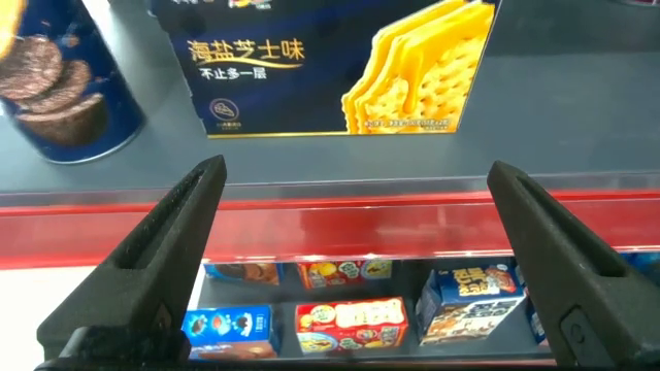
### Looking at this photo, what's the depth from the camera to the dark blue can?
roughly 0.173 m

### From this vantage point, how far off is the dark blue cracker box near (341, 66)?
roughly 0.174 m

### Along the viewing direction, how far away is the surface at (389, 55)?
roughly 0.169 m

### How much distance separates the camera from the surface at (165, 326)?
roughly 0.080 m

